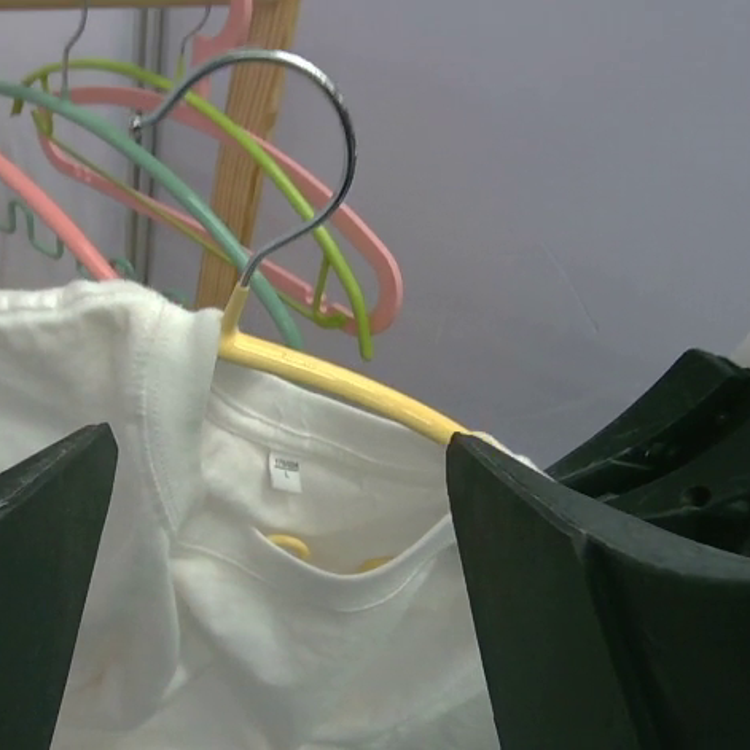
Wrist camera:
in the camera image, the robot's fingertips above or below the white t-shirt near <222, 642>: above
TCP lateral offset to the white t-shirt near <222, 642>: 2.4 cm left
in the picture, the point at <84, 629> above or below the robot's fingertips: below
